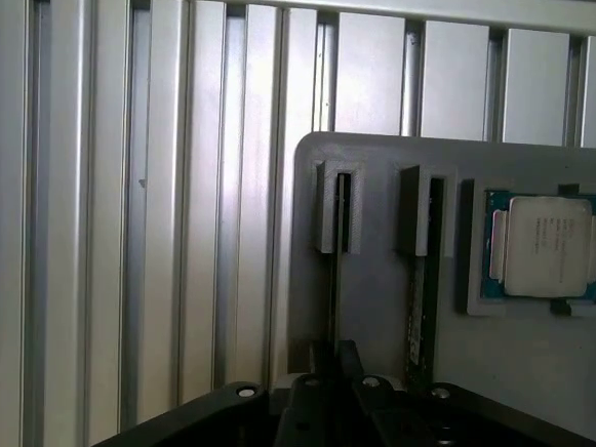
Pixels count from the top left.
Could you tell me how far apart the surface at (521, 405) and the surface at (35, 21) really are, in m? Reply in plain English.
I'd say 0.273 metres.
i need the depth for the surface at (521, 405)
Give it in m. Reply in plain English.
Looks like 0.181 metres.
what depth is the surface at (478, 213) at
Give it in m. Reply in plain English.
That's 0.167 metres.
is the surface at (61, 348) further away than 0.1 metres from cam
Yes
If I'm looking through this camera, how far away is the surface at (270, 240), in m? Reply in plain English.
Somewhere near 0.179 metres.
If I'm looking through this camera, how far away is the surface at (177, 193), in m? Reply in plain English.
Approximately 0.176 metres.
